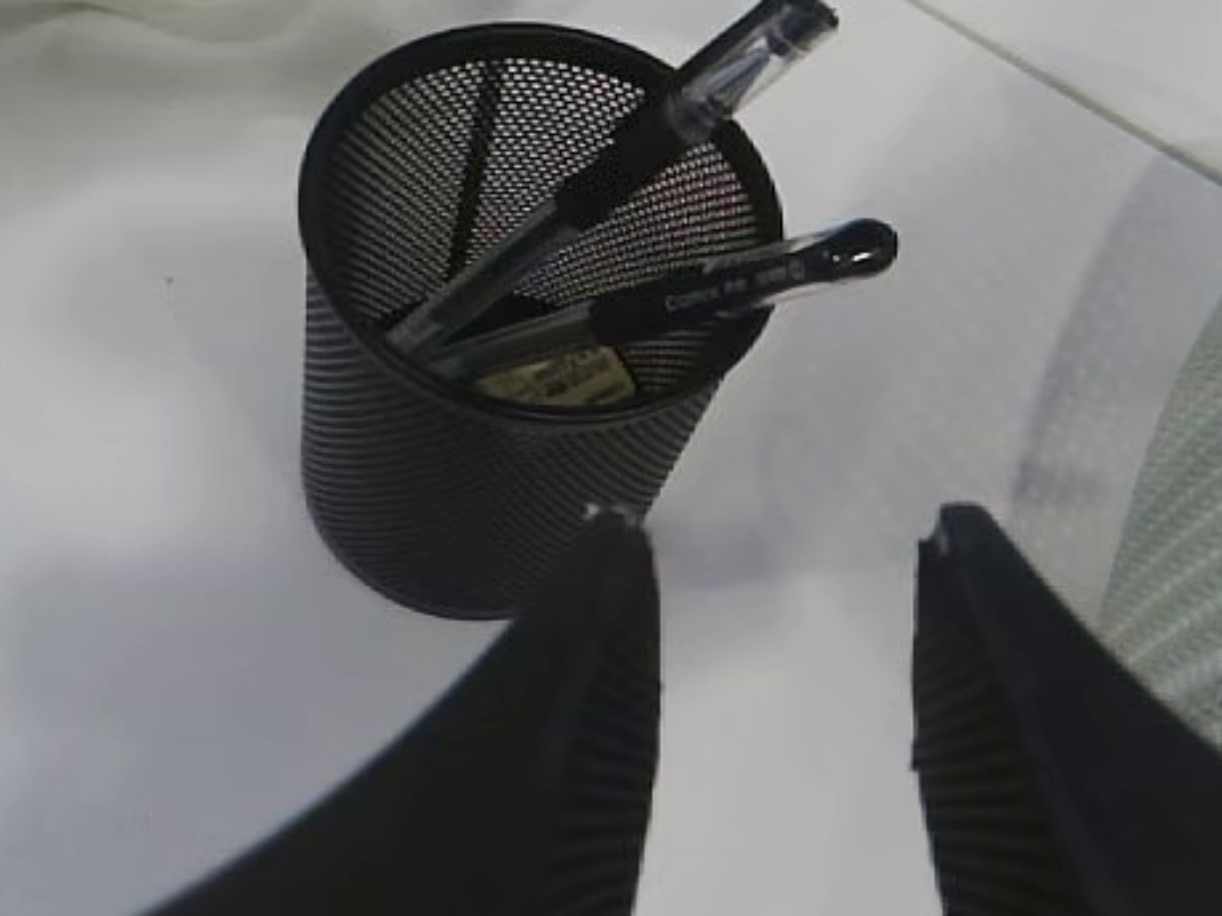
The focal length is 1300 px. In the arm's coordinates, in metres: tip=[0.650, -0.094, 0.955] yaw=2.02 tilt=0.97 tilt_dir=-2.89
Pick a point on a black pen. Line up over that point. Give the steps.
Black pen: at (786, 22)
Going straight down, the gripper lands at: (538, 810)
Error right in the image: about 0.019 m
Error up in the image: about 0.112 m
Image right, in the arm's axes = (cos(yaw), sin(yaw)) = (cos(2.02), sin(2.02)) = (-0.434, 0.901)
Image up, in the arm's axes = (-sin(yaw), cos(yaw)) = (-0.901, -0.434)
Move = error right * image right + error up * image up = 0.019 * (-0.434, 0.901) + 0.112 * (-0.901, -0.434) = (-0.109, -0.031) m
New position = tip + move = (0.650, -0.094) + (-0.109, -0.031) = (0.541, -0.125) m
Distance to move = sqrt((-0.109)^2 + (-0.031)^2) = 0.113 m
Lined up already (within 0.02 m)? 0.113 >= 0.02, so no
